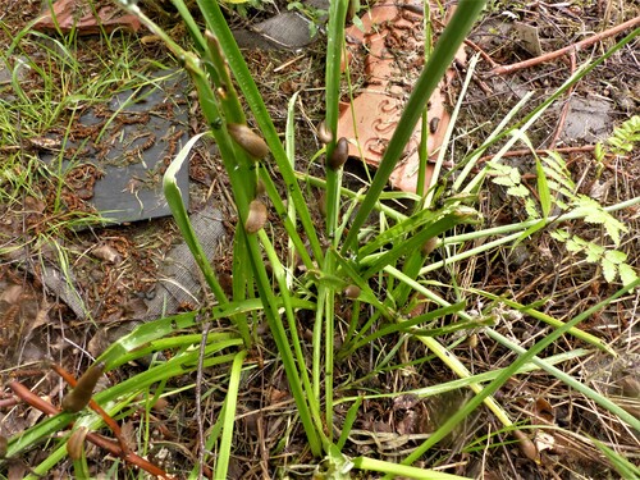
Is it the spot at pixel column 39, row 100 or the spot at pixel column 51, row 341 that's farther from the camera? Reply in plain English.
Depth comparison of the spot at pixel column 39, row 100 and the spot at pixel column 51, row 341: the farther is the spot at pixel column 39, row 100.
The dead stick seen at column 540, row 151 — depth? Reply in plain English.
The image puts the dead stick seen at column 540, row 151 at a depth of 126 cm.
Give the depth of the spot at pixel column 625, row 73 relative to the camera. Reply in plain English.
From the lens, the spot at pixel column 625, row 73 is about 147 cm away.
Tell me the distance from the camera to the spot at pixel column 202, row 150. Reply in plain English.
The z-distance from the camera to the spot at pixel column 202, row 150 is 130 cm.
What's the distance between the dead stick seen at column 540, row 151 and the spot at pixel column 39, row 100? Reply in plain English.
The dead stick seen at column 540, row 151 and the spot at pixel column 39, row 100 are 87 cm apart.
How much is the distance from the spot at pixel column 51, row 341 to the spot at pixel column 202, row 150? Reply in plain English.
The 3D distance between the spot at pixel column 51, row 341 and the spot at pixel column 202, row 150 comes to 40 cm.
